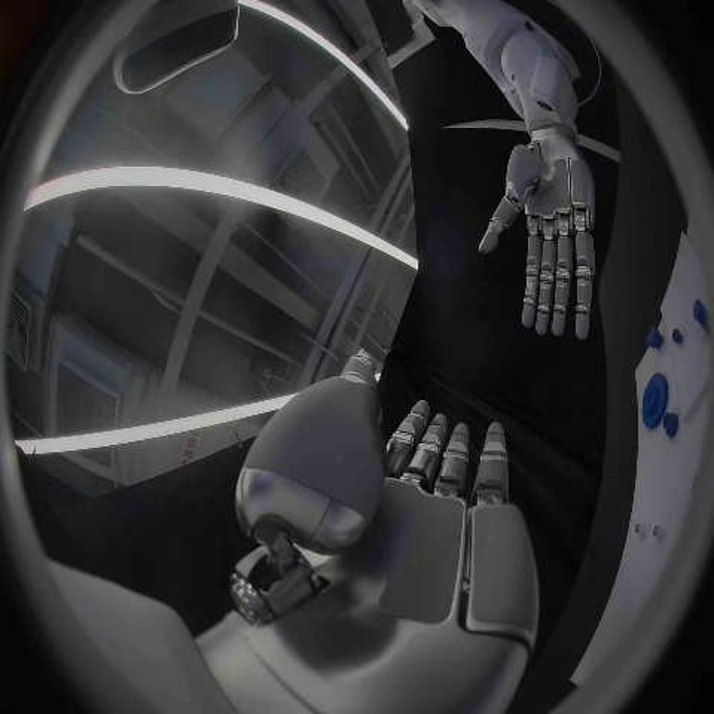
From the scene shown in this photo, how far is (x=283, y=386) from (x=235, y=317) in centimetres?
94.5

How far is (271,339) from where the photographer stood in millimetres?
2214

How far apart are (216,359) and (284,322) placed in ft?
2.758

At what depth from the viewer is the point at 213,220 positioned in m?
1.317

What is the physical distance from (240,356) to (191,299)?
30.05 inches

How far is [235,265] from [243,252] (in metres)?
0.127

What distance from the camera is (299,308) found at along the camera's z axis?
7.746 feet

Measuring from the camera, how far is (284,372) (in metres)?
2.460

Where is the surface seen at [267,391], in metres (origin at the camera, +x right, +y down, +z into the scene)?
(-1.144, 0.329, 2.327)

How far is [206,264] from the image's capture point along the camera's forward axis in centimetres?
136.1

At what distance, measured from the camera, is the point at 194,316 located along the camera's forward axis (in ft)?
4.583

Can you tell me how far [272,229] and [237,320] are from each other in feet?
2.790

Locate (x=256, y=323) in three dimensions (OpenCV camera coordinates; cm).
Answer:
(-112.1, -29.9, 202.0)

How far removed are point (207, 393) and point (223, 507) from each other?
181.3cm

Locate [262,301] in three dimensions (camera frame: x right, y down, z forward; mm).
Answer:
(-1040, -484, 1987)

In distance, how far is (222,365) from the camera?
187.9 centimetres

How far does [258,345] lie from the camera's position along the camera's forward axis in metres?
2.102

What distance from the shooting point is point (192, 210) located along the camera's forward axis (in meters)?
1.160
